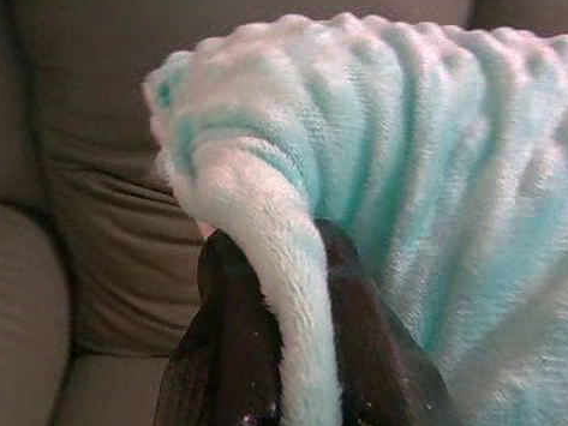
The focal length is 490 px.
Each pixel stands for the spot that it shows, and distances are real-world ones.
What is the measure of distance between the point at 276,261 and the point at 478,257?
46 mm

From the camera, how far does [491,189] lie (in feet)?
0.325

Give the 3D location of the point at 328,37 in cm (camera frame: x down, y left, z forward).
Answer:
(-4.1, -1.0, 11.4)

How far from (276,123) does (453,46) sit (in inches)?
2.16

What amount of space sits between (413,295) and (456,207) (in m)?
0.021

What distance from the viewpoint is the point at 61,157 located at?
512mm

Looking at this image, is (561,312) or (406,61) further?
(406,61)

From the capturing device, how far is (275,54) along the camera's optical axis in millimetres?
105

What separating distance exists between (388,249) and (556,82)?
5.8cm

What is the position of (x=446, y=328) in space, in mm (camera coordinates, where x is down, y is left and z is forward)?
(21, -29, 90)

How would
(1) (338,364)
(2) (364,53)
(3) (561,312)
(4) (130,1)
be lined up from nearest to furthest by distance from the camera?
(1) (338,364) → (3) (561,312) → (2) (364,53) → (4) (130,1)

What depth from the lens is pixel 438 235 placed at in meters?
0.099

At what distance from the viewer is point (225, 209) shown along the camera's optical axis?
0.075 m

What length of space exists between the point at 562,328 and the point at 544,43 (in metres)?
0.079

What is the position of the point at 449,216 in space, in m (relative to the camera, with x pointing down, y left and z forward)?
(0.001, -0.033, 0.100)

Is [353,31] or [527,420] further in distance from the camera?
[353,31]

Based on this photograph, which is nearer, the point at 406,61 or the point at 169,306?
the point at 406,61

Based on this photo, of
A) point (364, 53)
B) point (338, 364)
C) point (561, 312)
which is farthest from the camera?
point (364, 53)

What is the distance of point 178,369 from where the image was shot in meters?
0.063

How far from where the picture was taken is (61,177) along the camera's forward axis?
519 millimetres

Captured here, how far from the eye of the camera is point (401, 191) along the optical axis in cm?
10.1

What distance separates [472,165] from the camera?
0.103m

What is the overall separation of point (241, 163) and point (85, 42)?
1.499ft
